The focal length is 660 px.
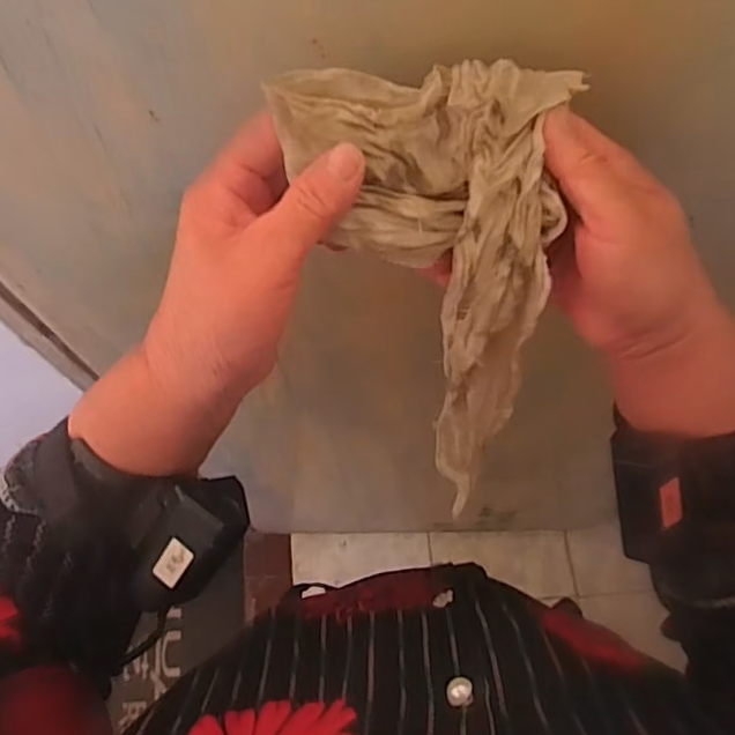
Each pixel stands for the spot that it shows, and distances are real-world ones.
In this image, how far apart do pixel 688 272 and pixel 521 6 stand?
0.454ft

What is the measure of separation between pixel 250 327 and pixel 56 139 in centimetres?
18.7

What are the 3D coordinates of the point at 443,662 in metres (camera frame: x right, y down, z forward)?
(0.035, 0.135, 0.304)

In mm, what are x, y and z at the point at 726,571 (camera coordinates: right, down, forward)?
(181, 103, 335)

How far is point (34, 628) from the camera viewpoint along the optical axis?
0.307m

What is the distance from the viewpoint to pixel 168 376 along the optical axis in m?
0.277

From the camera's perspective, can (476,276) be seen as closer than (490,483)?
Yes

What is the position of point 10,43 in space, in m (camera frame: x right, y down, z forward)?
(-0.166, -0.151, 0.308)

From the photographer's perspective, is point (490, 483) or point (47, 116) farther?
point (490, 483)

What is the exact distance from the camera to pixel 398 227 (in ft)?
0.928

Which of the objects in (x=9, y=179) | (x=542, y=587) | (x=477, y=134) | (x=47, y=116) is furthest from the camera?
(x=542, y=587)

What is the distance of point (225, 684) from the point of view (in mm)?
312

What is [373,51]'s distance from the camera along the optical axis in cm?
31.4

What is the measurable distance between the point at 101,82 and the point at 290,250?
15.6 cm

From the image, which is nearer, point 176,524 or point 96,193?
point 176,524

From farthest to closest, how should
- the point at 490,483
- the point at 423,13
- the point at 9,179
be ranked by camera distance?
the point at 490,483, the point at 9,179, the point at 423,13

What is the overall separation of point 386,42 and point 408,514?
1.140m

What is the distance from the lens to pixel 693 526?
0.326m

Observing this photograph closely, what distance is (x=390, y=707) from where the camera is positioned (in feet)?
0.881

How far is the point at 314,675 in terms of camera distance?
0.307 metres

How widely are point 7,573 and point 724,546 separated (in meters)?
0.342

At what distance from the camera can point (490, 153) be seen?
0.272 m

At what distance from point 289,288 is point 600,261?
13.5 centimetres
